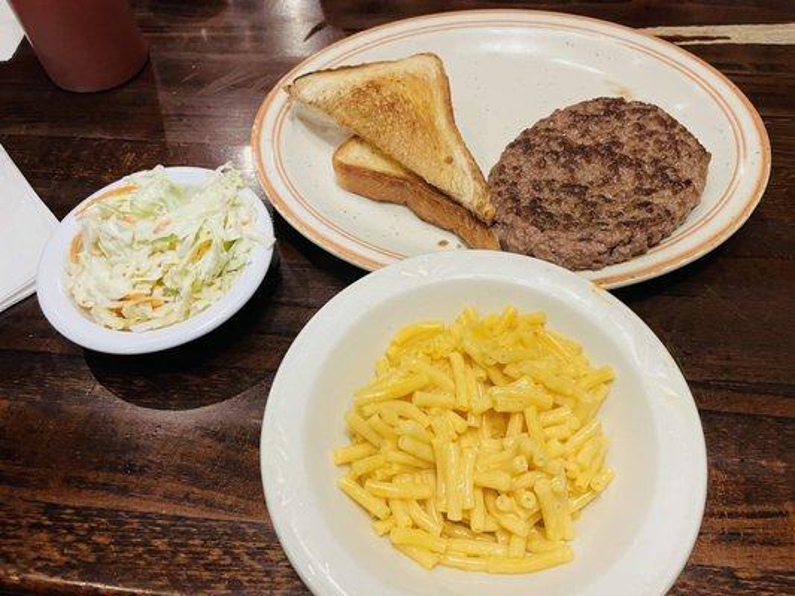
> Determine the length of the shredded carrot near (108, 195).
A) 34 millimeters B) 60 millimeters C) 189 millimeters D) 107 millimeters
A
> what length is the plate with tan rim near (501, 109)
A) 144 millimeters B) 306 millimeters
B
> Jaw opening for the white bowl near (155, 337)?
A) 113 millimeters B) 219 millimeters
A
